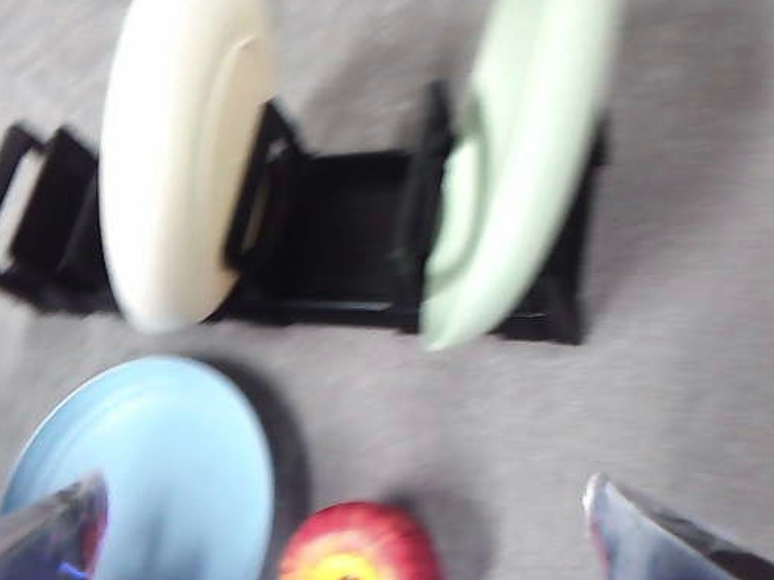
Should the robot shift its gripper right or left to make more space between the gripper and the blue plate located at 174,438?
Right.
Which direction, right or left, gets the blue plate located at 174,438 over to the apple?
Right.
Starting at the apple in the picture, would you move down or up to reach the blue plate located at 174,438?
Up.
